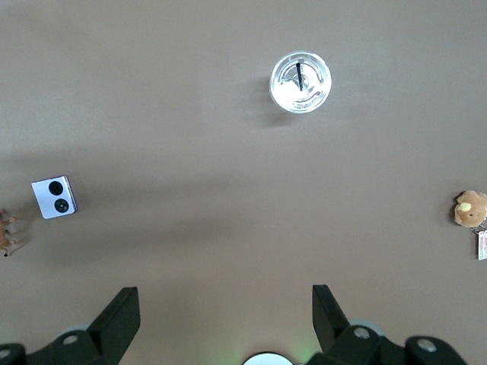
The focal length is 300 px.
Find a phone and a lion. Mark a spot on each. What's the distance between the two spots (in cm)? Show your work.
Phone: pixel (54, 198), depth ≈ 63.6 cm
Lion: pixel (3, 233), depth ≈ 64.3 cm
Offset across the image ≈ 14.1 cm
Depth offset = 64.3 − 63.6 = 0.7 cm
Straight-line distance = √(offset across the image² + depth offset²) = √(14.1² + 0.7²) = 14.1 cm
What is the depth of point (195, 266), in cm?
67.8
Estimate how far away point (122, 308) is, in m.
0.129
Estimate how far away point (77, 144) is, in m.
0.633
